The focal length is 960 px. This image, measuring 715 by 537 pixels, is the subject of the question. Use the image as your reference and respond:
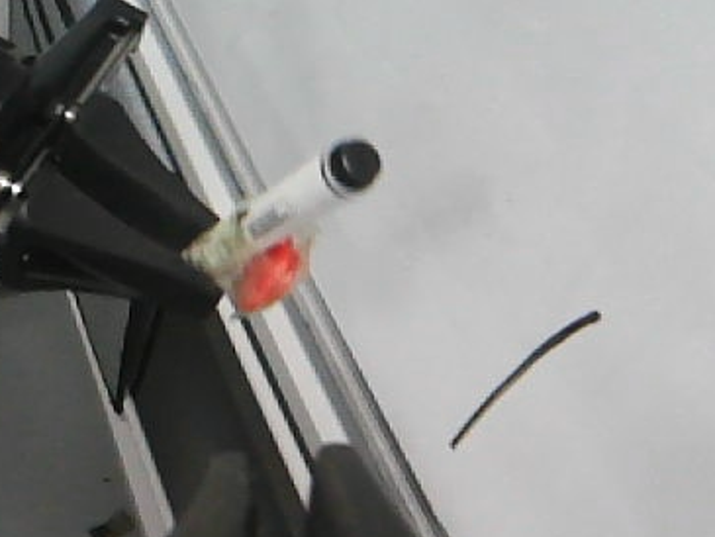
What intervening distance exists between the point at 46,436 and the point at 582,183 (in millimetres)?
1143

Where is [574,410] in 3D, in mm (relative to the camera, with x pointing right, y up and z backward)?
(66, -43, -300)

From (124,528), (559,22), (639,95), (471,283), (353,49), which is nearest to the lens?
(639,95)

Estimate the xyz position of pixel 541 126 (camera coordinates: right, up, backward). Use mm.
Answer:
(54, 42, -290)

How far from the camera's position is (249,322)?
504 mm

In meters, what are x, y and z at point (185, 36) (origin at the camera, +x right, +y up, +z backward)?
(-0.097, 0.130, -0.532)

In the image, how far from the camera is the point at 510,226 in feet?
1.019

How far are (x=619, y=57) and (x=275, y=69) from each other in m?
0.213

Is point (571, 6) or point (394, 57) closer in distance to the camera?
point (571, 6)

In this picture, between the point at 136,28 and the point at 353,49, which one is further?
the point at 353,49

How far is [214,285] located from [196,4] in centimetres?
25.7

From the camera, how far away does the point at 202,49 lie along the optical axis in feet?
1.683

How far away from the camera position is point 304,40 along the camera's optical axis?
1.346ft

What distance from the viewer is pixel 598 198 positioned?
0.902 ft

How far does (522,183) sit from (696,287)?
0.227 feet

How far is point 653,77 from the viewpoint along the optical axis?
25.1 cm

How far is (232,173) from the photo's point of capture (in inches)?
19.92

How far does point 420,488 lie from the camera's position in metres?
0.392

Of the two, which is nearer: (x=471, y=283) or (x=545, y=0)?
(x=545, y=0)

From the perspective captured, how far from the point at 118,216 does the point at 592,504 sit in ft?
0.560

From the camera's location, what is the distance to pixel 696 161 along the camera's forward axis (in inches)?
9.62

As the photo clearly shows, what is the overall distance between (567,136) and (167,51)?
360 mm

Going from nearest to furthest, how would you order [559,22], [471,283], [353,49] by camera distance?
[559,22]
[471,283]
[353,49]
